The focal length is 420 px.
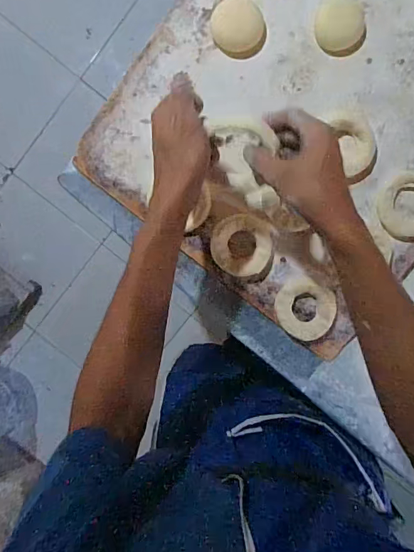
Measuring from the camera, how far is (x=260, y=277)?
53.0 centimetres

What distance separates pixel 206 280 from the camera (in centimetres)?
54.5

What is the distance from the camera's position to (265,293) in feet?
1.75

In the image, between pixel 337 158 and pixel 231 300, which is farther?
pixel 231 300

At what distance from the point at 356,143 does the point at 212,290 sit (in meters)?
0.25

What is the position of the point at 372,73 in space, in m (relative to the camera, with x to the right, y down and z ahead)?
(0.199, -0.243, 0.503)

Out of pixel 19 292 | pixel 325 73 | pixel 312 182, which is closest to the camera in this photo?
pixel 312 182

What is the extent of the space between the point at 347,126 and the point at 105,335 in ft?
1.20

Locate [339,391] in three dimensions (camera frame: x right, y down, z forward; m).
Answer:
(0.173, 0.150, 0.544)

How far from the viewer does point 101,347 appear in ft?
1.28

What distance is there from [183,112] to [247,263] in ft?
0.68

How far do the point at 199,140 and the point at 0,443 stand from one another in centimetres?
139.9

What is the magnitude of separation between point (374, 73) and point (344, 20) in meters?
0.07

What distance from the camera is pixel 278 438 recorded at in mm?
507

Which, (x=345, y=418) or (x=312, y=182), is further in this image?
(x=345, y=418)

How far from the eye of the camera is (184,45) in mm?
509

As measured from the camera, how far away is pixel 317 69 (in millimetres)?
502

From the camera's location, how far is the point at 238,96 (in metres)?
0.52

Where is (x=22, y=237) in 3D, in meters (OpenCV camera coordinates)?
(-0.640, -0.134, 1.448)

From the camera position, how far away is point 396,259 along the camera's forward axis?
520 millimetres

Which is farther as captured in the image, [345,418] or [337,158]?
[345,418]

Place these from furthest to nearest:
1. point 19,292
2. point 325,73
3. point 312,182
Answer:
point 19,292 > point 325,73 > point 312,182

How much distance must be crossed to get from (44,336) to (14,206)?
1.536 ft
